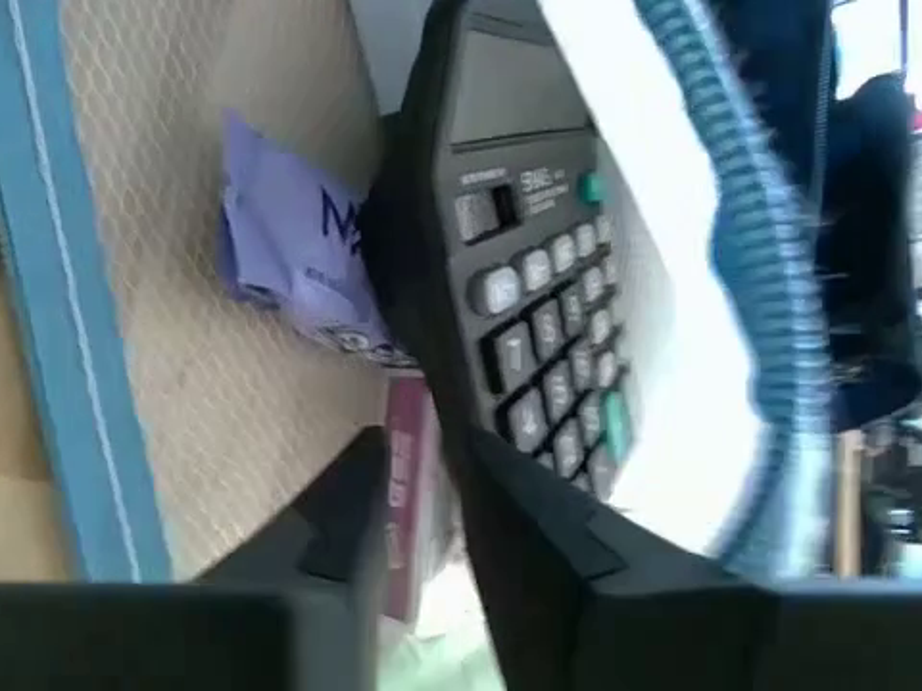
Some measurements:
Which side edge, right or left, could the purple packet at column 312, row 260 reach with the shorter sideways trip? Left.
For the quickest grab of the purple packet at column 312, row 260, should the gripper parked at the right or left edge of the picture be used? Left.
